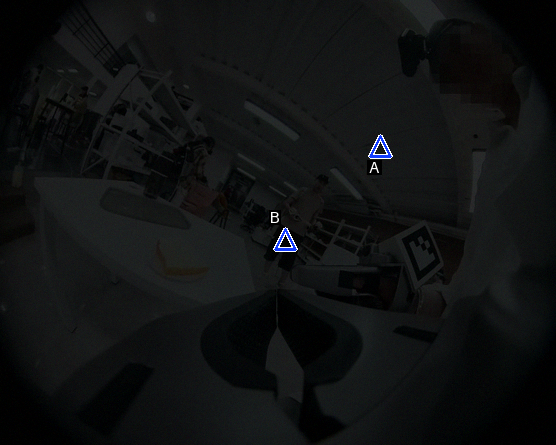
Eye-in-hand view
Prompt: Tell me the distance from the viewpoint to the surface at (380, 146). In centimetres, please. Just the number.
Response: 177

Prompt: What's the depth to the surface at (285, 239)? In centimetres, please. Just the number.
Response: 191

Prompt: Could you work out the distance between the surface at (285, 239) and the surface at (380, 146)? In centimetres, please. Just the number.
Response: 235

